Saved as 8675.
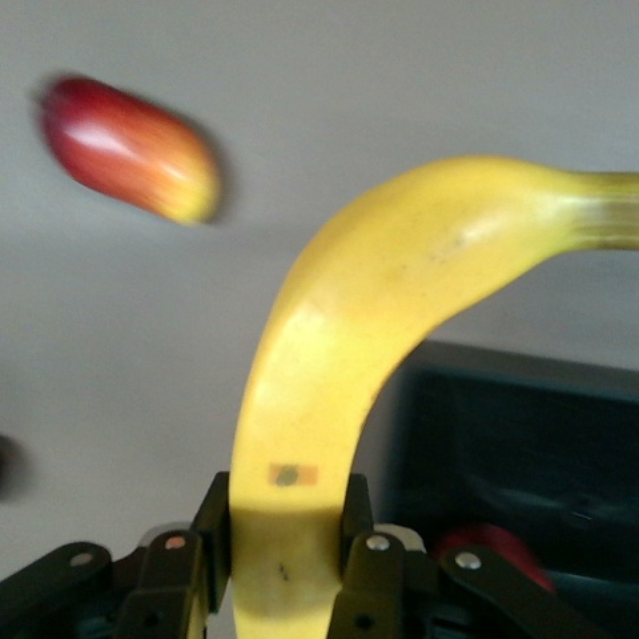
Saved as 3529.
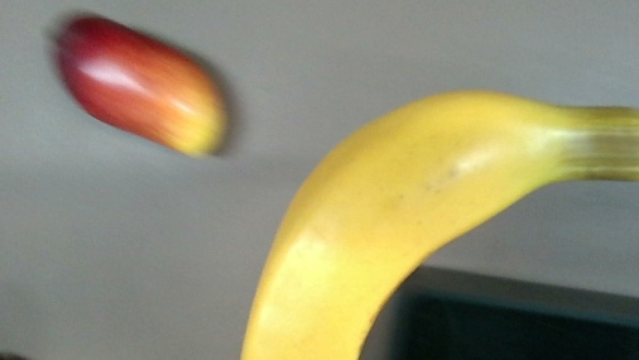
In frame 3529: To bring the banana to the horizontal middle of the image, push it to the left.
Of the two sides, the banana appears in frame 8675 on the right.
